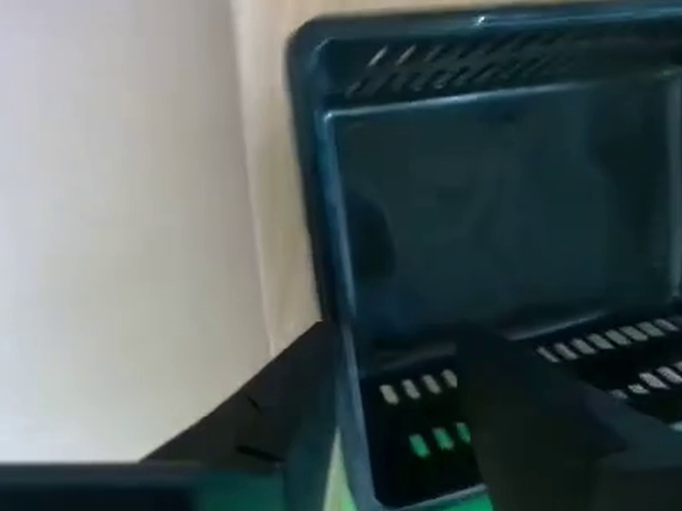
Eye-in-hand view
[request] Depth of the surface at column 467, row 32 from the viewer in cm?
[reply] About 12.1 cm.
[request] Verify: the surface at column 312, row 476 has smaller depth from the camera than the surface at column 505, row 21.
[reply] Yes.
[request] What's the camera depth reading for the surface at column 183, row 66 in cm?
[reply] About 19.9 cm.
[request] Less than 40 cm from the camera: is that where the surface at column 53, row 114 is?
[reply] Yes.
